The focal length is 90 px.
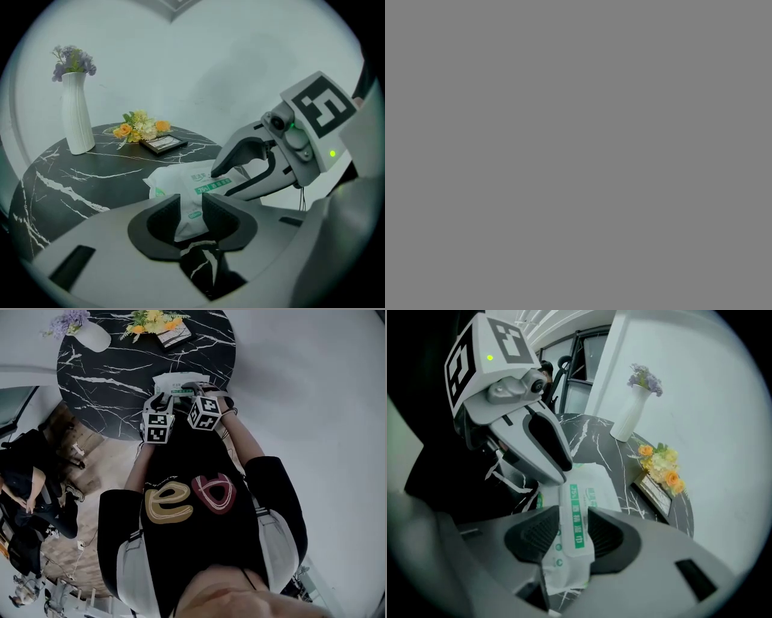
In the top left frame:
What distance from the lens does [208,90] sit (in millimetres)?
429

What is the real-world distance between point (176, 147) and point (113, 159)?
199 millimetres

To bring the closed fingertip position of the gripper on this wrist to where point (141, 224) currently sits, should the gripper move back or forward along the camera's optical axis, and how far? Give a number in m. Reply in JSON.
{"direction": "back", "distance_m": 0.062}

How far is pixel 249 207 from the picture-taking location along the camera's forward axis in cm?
6.0

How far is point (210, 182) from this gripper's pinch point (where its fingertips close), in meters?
0.036

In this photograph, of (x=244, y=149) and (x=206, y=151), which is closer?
(x=244, y=149)

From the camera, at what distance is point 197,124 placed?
1.725ft

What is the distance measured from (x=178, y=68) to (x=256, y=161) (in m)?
0.731

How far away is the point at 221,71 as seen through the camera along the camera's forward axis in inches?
14.20

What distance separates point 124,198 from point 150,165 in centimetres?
10.5

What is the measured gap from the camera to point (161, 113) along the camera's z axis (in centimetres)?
65.3

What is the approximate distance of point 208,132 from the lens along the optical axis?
0.502 meters

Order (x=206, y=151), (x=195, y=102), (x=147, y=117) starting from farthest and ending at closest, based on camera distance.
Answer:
(x=195, y=102) → (x=206, y=151) → (x=147, y=117)

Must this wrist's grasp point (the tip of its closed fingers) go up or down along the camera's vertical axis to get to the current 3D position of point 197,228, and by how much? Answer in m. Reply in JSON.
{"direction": "down", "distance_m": 0.039}

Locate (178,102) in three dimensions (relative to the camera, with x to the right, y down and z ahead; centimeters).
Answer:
(-8.7, -32.5, 54.8)

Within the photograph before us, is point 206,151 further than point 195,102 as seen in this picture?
No

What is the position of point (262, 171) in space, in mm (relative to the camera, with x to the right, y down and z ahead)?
(366, 103, 397)

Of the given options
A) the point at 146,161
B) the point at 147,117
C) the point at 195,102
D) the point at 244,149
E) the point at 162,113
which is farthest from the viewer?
the point at 162,113

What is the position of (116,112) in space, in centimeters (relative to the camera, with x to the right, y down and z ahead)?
(-47.9, -25.1, 45.3)

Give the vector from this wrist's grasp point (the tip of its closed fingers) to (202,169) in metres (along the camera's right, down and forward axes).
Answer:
(0.013, -0.022, 0.053)

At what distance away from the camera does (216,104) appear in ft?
1.421

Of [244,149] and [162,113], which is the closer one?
[244,149]

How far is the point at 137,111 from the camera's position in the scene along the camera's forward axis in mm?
289

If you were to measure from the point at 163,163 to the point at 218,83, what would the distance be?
0.465 m

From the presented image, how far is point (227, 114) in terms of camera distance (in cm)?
42.1

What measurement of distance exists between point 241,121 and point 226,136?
0.354ft

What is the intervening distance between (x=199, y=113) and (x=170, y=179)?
0.459 meters
